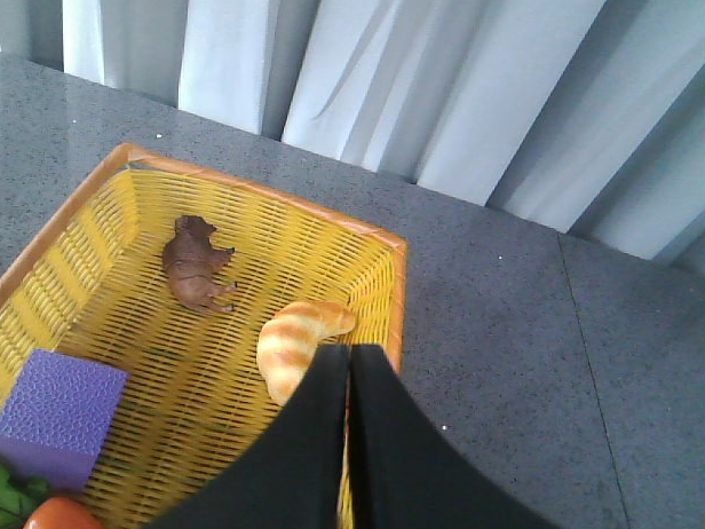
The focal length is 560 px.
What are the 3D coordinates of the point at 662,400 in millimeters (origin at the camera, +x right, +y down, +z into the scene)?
(331, 145, 616)

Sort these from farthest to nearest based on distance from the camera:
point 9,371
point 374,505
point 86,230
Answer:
point 86,230 → point 9,371 → point 374,505

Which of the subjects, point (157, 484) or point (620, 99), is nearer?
point (157, 484)

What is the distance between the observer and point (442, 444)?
0.255 ft

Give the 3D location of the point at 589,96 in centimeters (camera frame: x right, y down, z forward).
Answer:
(26.1, -18.5, 62.1)

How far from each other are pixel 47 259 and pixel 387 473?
416 millimetres

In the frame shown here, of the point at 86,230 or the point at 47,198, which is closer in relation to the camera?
the point at 86,230

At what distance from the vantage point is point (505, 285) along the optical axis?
2.156ft

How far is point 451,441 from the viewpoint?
50.2cm

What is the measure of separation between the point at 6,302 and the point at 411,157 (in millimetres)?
496

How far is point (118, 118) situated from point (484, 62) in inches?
16.40

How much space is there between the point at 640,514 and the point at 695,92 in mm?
449

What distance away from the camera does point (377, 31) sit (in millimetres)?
580

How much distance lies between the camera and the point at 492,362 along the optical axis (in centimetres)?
57.5

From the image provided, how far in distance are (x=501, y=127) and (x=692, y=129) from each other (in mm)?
219

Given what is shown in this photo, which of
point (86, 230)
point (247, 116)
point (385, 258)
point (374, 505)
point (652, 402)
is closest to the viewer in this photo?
point (374, 505)

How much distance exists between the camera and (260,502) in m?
0.062

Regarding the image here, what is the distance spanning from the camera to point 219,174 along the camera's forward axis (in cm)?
52.8

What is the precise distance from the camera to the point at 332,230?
544 mm

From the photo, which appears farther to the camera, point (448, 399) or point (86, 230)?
point (448, 399)

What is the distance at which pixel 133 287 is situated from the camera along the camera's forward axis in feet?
1.601

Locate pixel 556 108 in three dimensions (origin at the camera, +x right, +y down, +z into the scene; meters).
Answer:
(0.233, -0.178, 0.643)

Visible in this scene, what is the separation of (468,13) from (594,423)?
43.6 centimetres
